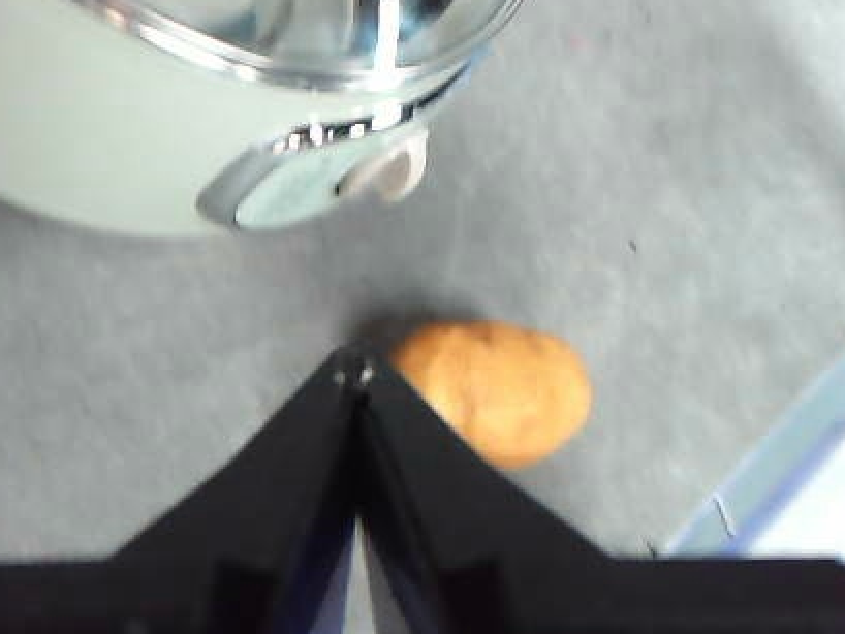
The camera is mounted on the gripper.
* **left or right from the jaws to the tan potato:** right
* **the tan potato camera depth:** 38.3 centimeters
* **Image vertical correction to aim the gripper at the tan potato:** down
